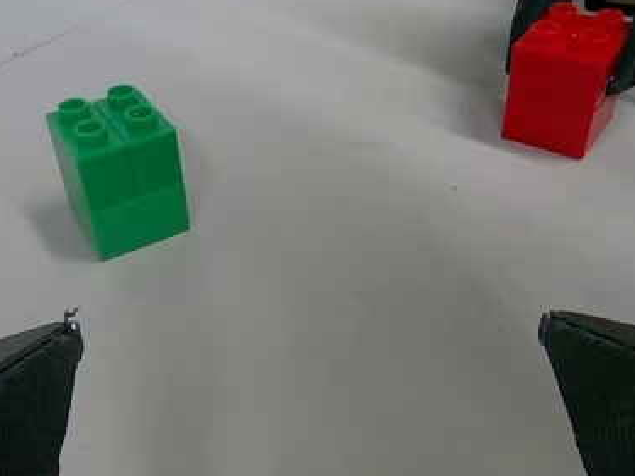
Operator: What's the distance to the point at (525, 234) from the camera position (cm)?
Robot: Approx. 21.8 centimeters.
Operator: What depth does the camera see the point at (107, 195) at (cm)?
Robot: Approx. 19.4 centimeters.
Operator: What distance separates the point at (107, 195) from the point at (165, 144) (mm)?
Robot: Approx. 23 millimeters.
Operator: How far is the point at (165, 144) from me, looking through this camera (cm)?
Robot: Approx. 19.7 centimeters.
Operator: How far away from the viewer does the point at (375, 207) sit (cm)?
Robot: Approx. 23.0 centimeters.
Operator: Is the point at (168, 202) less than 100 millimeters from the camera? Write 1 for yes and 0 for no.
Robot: 0
